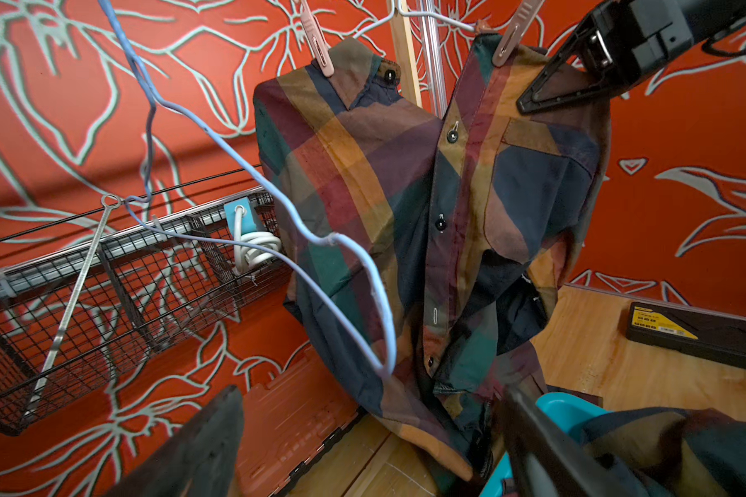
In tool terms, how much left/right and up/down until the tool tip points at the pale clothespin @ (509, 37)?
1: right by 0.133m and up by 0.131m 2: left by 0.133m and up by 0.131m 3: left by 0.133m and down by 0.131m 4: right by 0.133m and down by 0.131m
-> 1
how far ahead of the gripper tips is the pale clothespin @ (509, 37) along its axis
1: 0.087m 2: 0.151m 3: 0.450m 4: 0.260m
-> 4
